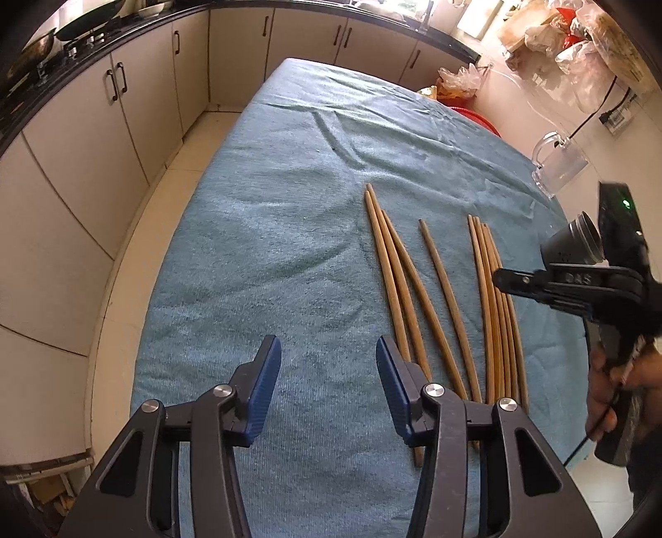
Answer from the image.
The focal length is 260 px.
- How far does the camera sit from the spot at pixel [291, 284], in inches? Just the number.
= 7.1
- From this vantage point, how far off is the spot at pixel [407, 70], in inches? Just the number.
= 38.9
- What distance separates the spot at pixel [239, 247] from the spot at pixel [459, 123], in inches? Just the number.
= 19.3
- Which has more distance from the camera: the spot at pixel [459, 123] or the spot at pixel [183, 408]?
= spot at pixel [459, 123]
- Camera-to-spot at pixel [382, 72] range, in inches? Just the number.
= 40.5
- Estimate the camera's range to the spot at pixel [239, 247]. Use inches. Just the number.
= 7.1
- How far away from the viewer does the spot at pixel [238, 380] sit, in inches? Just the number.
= 3.5
